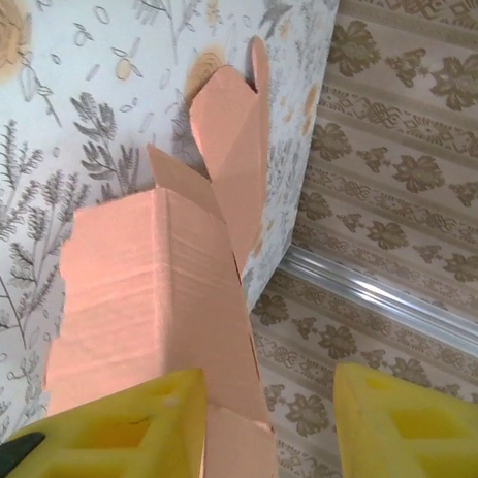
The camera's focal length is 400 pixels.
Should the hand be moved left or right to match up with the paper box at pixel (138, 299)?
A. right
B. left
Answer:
B
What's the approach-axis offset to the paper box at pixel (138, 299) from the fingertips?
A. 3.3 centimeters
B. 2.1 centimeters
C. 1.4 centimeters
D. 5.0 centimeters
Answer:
D
